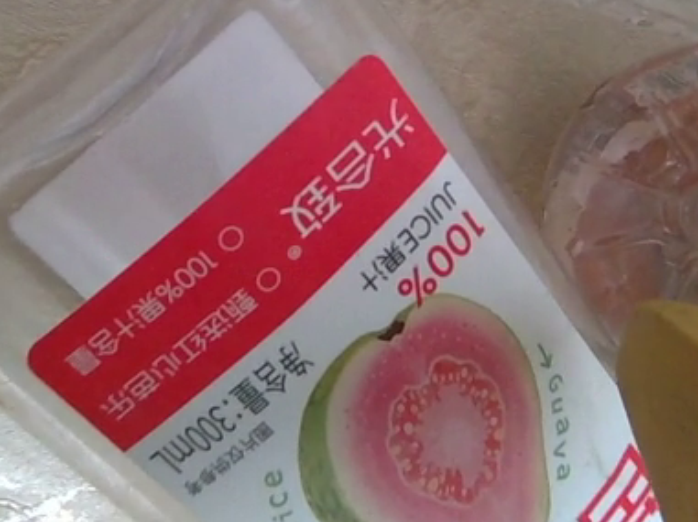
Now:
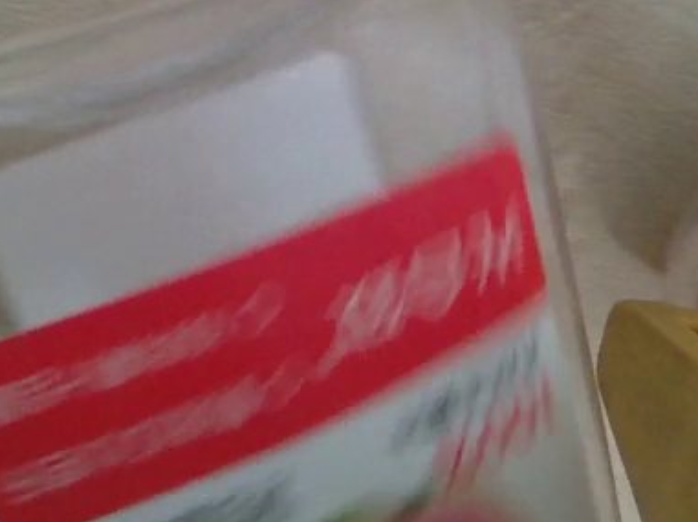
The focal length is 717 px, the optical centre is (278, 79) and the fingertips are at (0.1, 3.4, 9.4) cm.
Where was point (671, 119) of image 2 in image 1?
[556, 77]
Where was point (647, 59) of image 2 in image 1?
[530, 26]
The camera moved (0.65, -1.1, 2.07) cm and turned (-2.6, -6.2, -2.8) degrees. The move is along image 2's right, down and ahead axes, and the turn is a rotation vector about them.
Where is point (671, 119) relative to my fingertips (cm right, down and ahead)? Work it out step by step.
Same point in image 1: (556, 77)
Lens distortion: small
With the camera's turn undone = (556, 77) rotated by (2.6, 6.2, 2.8) degrees = (650, 60)
Parallax in y = 60 - 119 = -59 px
Pixels from centre = 60 - 79 = -19 px
Depth = (focal length · move down - pixels from centre · move ahead) / parallax = (717 · (-1.1) - (-19) · 2.07) / (-59) = (-788.7 - (-39.33)) / (-59) = -749.37 / (-59) = 12.7 cm
Right of the camera = (x - centre x) · depth / focal length = (671 - 278) · 12.7 / 717 = 7.0 cm
Down from the camera = (y - centre y) · depth / focal length = (119 - 79) · 12.7 / 717 = 0.7 cm
Offset = (right, down, depth) - fingertips = (7.0, 0.7, 12.7) - (0.1, 3.4, 9.4) = (6.9, -2.7, 3.3) cm
Would closing now pinch that exact spot? no
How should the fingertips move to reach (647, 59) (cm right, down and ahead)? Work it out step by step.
Same point in image 1: (530, 26)
Lens distortion: small
With the camera's turn undone = (530, 26) rotated by (2.6, 6.2, 2.8) degrees = (626, 5)
Parallax in y = 5 - 59 = -54 px
Pixels from centre = 5 - 79 = -74 px
Depth = (focal length · move down - pixels from centre · move ahead) / parallax = (717 · (-1.1) - (-74) · 2.07) / (-54) = (-788.7 - (-153.18)) / (-54) = -635.52 / (-54) = 11.8 cm
Right of the camera = (x - centre x) · depth / focal length = (647 - 278) · 11.8 / 717 = 6.1 cm
Down from the camera = (y - centre y) · depth / focal length = (59 - 79) · 11.8 / 717 = -0.3 cm
Offset = (right, down, depth) - fingertips = (6.1, -0.3, 11.8) - (0.1, 3.4, 9.4) = (6.0, -3.7, 2.4) cm
Would closing now pinch that exact spot? no
